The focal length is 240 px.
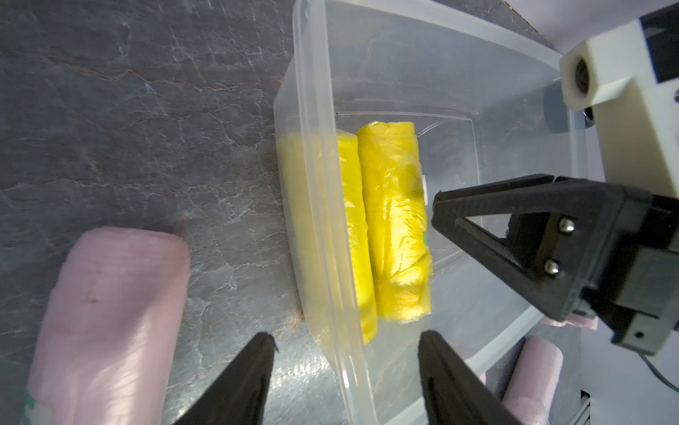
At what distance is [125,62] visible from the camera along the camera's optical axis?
0.430ft

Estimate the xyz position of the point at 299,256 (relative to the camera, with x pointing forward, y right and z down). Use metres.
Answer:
(0.159, -0.028, 0.029)

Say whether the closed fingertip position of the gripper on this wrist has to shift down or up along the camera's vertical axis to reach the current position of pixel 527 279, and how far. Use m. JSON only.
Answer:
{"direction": "up", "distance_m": 0.018}

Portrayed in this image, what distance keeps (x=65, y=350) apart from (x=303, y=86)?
5.06 inches

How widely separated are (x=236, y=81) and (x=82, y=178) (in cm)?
9.8

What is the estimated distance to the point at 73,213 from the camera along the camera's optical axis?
12.1 centimetres

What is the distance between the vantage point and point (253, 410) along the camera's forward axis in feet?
0.259

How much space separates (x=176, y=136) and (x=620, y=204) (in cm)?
22.3

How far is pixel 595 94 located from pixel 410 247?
0.390ft

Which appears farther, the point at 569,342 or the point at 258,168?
the point at 569,342

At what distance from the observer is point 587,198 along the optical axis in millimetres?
102

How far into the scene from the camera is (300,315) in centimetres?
18.5

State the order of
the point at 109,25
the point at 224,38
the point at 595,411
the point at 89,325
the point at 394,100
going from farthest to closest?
the point at 595,411, the point at 394,100, the point at 224,38, the point at 109,25, the point at 89,325

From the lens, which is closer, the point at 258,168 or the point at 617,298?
the point at 617,298

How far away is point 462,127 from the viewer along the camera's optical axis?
0.293 meters

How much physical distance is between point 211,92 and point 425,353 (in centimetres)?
17.9

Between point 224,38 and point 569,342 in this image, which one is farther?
point 569,342

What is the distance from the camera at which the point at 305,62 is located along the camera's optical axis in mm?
89

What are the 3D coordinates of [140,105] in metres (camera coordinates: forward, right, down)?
(0.135, -0.114, -0.055)

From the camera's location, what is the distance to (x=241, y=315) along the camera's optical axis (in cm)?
16.3

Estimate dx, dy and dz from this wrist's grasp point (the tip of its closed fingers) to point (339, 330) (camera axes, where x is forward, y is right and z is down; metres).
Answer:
(0.002, -0.001, -0.004)

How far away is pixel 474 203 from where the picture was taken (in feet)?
0.427

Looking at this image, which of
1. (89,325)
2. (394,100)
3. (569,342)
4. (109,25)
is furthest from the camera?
(569,342)

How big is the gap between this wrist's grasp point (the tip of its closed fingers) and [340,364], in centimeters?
1.2

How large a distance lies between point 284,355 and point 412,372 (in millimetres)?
150

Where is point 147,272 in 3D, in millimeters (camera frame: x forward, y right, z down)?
(103, -84, 26)

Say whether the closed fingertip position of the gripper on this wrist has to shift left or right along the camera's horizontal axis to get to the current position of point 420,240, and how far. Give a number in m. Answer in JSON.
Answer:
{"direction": "right", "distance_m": 0.056}
